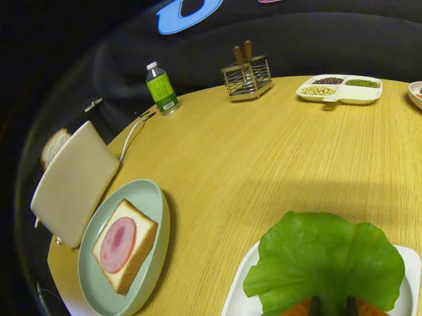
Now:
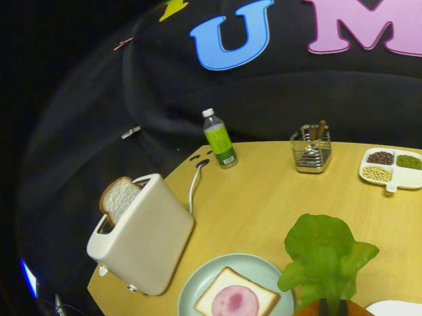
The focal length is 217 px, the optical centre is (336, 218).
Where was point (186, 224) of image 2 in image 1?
[110, 166]
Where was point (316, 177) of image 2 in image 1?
[250, 104]
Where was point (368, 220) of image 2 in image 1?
[295, 134]
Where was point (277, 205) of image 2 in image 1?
[198, 134]
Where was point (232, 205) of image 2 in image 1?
[158, 144]
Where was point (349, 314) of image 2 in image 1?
on the gripper
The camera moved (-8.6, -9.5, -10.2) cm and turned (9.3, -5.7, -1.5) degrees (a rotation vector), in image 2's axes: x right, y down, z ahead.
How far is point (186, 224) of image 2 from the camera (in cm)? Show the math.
In image 1: (110, 166)
Lens distortion: too large to triangulate
Depth by eye ≈ 38.7 cm
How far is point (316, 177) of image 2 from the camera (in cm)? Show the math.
In image 1: (250, 104)
Lens distortion: too large to triangulate
Depth by eye ≈ 52.7 cm
